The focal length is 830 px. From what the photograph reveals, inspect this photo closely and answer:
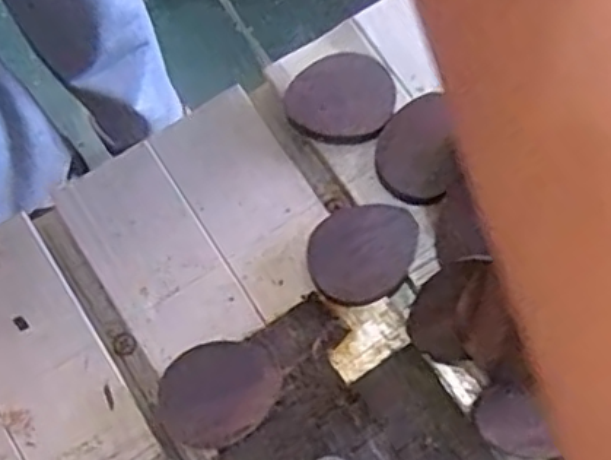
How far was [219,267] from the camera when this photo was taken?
1.059 ft

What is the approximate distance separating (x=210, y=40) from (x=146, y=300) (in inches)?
37.49

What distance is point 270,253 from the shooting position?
32.3cm

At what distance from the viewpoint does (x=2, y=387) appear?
1.025 feet

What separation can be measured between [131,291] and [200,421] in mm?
59

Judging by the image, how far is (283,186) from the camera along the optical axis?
0.331m

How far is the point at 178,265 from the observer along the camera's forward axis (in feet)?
1.060

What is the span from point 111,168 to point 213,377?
0.097 m

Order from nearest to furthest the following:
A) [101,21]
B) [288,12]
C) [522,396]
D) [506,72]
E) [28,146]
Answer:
[506,72]
[522,396]
[101,21]
[28,146]
[288,12]

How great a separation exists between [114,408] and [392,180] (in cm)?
13.6

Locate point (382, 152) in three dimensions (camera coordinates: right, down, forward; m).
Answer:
(0.031, -0.031, 0.328)

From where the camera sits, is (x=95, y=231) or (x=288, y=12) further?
(x=288, y=12)

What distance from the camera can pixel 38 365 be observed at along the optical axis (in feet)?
1.030

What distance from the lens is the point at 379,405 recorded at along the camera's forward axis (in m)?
0.303

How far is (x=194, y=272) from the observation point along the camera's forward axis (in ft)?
1.058

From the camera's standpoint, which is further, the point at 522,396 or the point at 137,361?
the point at 137,361

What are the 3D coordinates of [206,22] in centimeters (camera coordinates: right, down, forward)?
(-14.5, -30.4, 122.2)

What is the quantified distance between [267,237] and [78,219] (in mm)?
75

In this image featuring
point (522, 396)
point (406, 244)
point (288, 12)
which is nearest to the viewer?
point (522, 396)

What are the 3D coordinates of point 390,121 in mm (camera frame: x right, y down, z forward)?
(34, -43, 327)

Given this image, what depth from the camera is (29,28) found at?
2.864 ft

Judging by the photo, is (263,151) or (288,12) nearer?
(263,151)

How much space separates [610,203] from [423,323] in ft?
0.479
